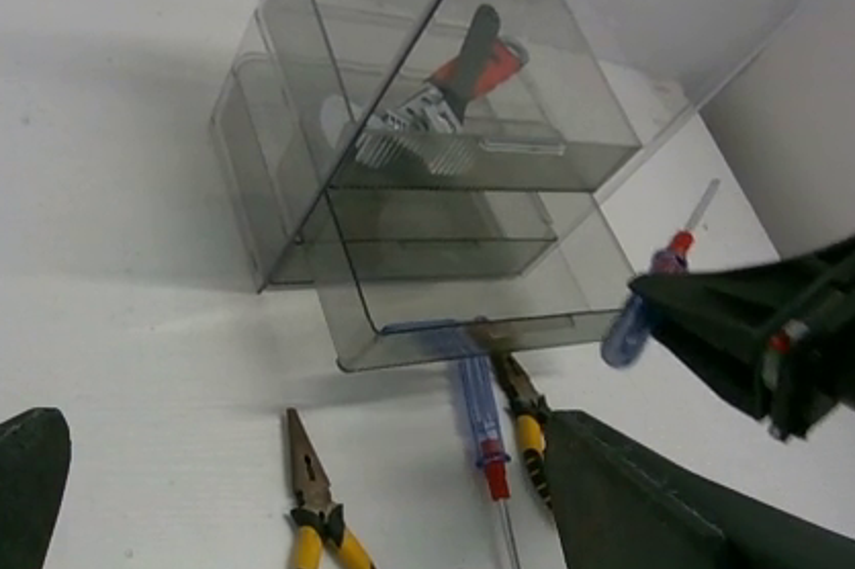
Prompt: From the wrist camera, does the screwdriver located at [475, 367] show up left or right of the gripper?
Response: right

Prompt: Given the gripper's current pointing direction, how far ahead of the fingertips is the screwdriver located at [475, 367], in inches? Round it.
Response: about 11 in

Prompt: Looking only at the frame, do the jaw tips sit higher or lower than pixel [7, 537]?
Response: higher

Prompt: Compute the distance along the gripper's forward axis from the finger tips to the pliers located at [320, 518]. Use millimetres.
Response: about 131 mm

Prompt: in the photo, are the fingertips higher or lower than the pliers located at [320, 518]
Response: higher

